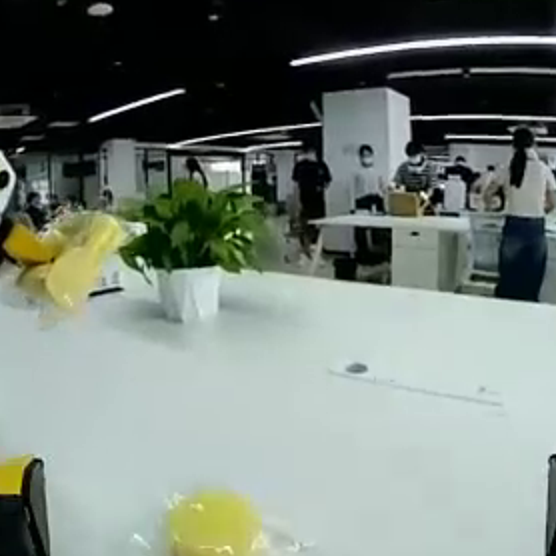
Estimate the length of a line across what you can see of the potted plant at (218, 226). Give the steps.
Real size ≈ 28.6 cm
Edges: (156, 275), (256, 198)
Apparent size = √((256 - 156)² + (275 - 198)²) = 126 px
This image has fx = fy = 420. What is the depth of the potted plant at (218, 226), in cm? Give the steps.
Depth = focal length × real size / apparent size = 420 × 28.6 / 126 = 95.3 cm
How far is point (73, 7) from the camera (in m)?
2.667
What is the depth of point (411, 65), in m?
4.469
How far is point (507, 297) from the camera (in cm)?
252.8
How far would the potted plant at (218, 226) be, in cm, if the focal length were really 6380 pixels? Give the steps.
Depth = focal length × real size / apparent size = 6380 × 28.6 / 126 = 1448.2 cm
